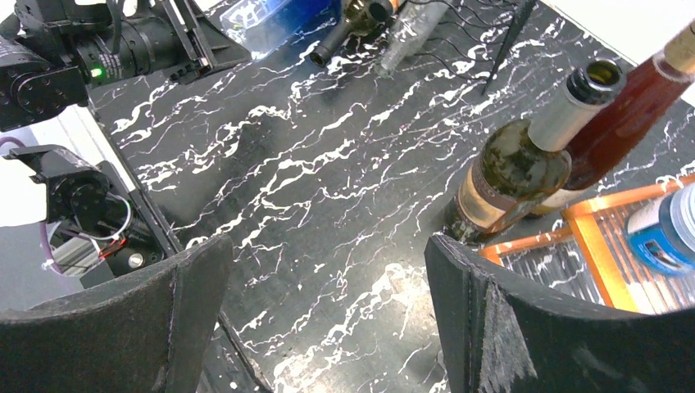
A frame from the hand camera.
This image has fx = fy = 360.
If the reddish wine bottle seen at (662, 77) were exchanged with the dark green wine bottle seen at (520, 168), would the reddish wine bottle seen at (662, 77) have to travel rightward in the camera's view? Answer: no
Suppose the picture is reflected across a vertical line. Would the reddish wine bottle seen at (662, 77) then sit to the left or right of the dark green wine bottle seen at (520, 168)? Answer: left
